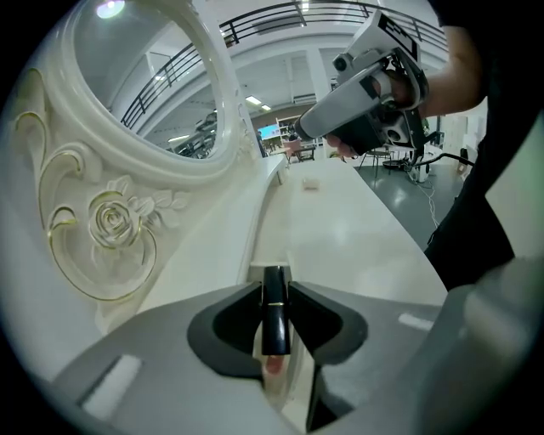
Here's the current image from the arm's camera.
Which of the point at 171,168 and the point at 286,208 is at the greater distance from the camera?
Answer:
point at 286,208
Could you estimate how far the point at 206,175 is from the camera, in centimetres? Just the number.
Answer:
24.1
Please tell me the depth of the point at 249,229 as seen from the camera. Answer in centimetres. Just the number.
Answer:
18.2
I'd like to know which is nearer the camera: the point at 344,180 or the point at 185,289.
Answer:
point at 185,289
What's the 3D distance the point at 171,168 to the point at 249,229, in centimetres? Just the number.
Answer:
15.9
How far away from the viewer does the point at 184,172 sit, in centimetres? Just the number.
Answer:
18.9
